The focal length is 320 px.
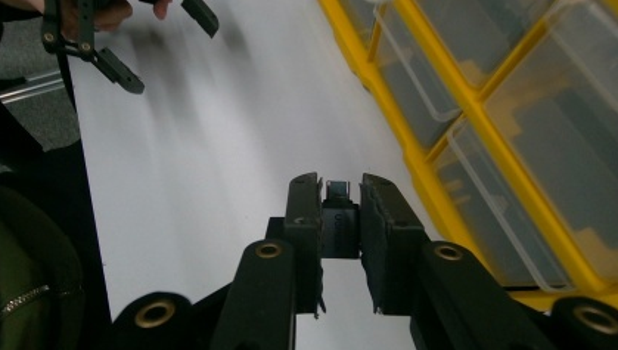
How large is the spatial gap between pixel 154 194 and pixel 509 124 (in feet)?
0.965

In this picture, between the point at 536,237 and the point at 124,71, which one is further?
the point at 124,71

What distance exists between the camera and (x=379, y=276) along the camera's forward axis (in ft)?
0.255

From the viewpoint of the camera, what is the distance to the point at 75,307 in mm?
309

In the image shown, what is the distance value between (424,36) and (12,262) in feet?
1.239

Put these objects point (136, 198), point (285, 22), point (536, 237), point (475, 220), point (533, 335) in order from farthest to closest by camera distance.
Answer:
point (285, 22) > point (136, 198) > point (475, 220) > point (536, 237) > point (533, 335)

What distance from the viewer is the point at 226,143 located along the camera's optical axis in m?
0.324

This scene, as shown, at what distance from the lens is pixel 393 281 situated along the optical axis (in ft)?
0.247

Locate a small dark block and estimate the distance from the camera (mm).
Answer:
(338,220), 93 mm

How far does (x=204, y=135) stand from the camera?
1.075 ft

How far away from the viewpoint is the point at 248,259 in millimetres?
67

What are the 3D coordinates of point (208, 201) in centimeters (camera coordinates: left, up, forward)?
(9.5, -2.5, 30.3)

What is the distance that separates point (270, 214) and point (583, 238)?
0.221m

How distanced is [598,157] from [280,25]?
13.08 inches

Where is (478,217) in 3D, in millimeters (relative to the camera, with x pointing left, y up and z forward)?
(-131, -33, 247)

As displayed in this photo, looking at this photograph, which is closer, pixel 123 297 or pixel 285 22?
pixel 123 297

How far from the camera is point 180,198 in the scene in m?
0.304

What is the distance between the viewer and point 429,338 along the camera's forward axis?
67mm
